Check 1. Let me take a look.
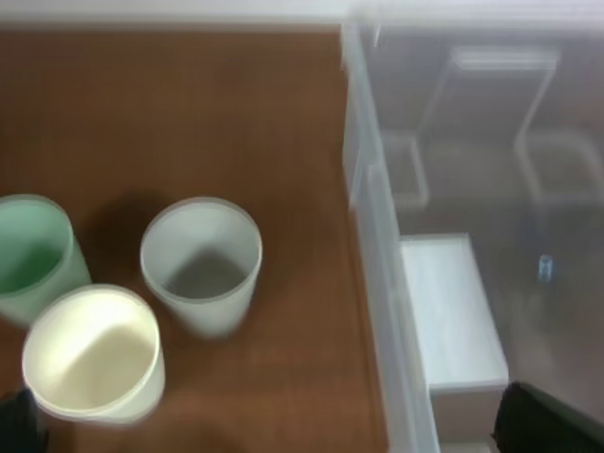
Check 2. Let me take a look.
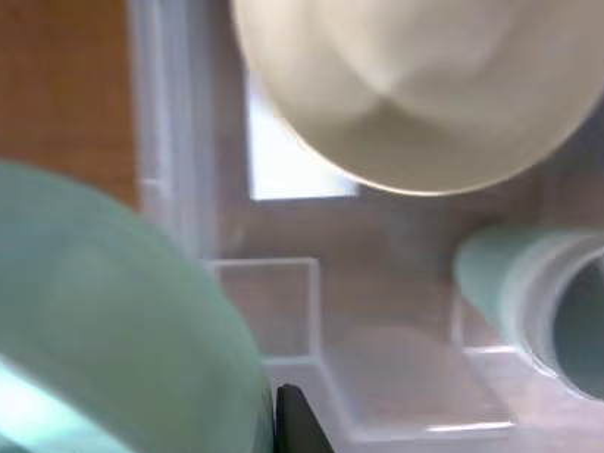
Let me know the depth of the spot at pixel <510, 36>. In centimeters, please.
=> 30
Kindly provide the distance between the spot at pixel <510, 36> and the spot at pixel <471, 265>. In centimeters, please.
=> 14
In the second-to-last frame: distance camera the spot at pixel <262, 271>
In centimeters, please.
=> 40
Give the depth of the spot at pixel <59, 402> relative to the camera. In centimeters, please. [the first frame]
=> 27
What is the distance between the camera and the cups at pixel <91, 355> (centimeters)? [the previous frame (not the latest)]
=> 32
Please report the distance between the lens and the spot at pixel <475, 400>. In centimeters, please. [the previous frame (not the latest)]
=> 35
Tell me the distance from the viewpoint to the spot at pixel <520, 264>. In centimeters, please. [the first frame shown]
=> 41
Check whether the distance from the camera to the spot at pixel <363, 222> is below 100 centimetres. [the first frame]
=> Yes.
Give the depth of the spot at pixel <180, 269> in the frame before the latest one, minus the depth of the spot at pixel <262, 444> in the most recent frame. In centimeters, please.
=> 29
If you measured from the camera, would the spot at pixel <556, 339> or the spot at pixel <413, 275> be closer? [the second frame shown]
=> spot at pixel <556, 339>
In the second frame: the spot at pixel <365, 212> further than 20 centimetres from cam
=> Yes.
